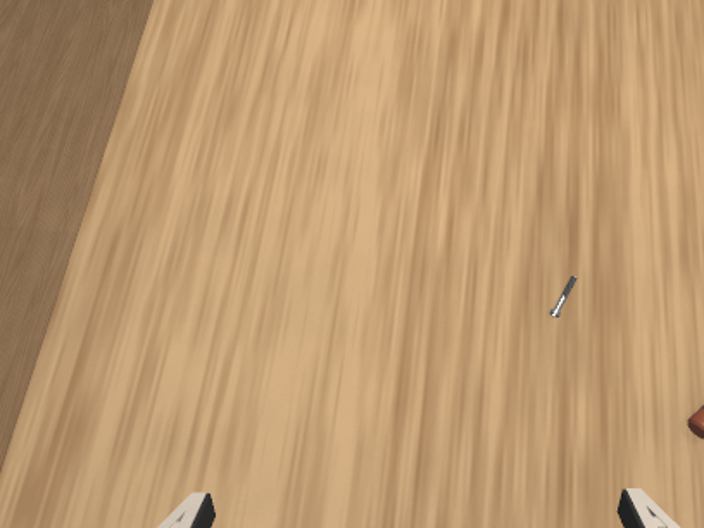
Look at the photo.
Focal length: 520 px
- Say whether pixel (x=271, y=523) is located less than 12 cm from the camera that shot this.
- No.
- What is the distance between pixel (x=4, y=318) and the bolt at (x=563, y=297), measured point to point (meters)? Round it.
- Approx. 1.09 m.
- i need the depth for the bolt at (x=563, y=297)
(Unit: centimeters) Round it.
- Approx. 22 cm.
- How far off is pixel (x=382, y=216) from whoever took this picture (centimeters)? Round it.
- Approx. 25 cm.
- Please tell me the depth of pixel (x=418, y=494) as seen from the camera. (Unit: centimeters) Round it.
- Approx. 20 cm.
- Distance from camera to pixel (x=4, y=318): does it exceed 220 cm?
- No.
